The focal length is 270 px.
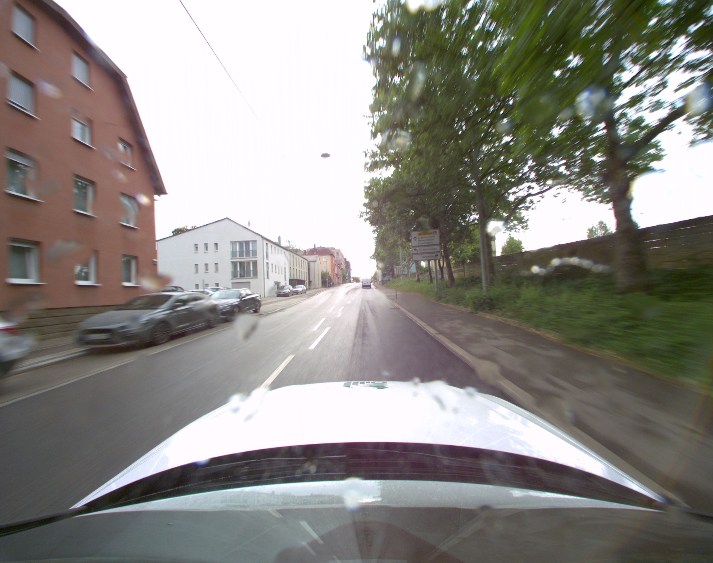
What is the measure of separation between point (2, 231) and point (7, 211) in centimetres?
67

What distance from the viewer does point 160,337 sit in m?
7.33

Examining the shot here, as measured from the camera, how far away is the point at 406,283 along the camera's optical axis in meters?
35.5

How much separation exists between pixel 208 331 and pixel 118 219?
8.59m

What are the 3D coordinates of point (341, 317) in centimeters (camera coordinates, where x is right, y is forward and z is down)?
(-89, 1168, 162)

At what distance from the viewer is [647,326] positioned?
434 cm

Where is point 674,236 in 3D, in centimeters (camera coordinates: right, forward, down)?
(998, 850, -136)

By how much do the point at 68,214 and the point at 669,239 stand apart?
21751mm

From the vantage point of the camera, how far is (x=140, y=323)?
689 cm

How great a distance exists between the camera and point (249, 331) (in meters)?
8.70

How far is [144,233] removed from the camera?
14240mm

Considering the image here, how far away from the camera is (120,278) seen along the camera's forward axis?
41.3 ft

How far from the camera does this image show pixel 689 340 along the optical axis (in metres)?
3.65

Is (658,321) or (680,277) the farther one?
(680,277)

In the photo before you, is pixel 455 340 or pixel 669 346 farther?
pixel 455 340

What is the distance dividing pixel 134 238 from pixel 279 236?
44489mm

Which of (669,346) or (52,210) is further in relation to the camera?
(52,210)

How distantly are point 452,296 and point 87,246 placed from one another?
54.6ft

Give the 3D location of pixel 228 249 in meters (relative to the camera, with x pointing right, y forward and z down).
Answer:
(-17.96, 36.02, -4.07)

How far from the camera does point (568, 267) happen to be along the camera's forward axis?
13.0 metres

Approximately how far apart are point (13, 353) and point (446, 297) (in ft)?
48.8

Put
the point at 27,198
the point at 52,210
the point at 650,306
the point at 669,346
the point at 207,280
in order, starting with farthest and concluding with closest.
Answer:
the point at 207,280
the point at 52,210
the point at 27,198
the point at 650,306
the point at 669,346

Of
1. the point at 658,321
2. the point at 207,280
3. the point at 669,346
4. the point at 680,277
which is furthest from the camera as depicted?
the point at 207,280
